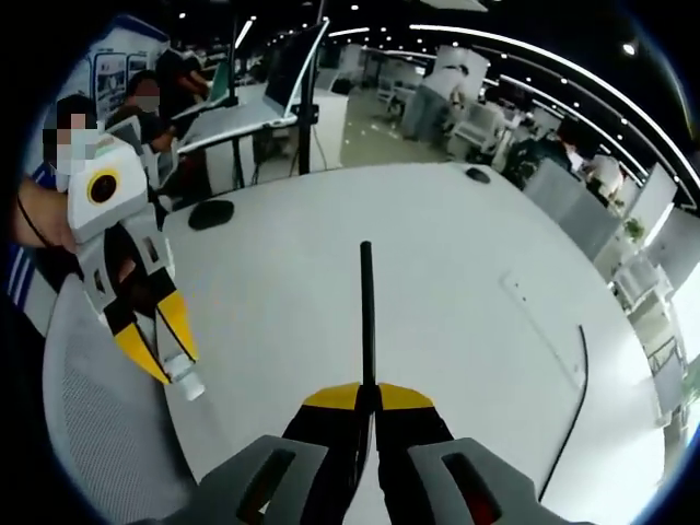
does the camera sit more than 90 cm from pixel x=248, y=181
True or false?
true
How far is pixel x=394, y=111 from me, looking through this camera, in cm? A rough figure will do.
about 351 cm
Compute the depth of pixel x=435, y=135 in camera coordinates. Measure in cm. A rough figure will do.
about 281 cm
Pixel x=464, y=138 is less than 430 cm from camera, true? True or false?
true
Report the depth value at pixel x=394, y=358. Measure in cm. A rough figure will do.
about 28 cm
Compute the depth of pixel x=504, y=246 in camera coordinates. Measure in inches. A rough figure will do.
about 19 in
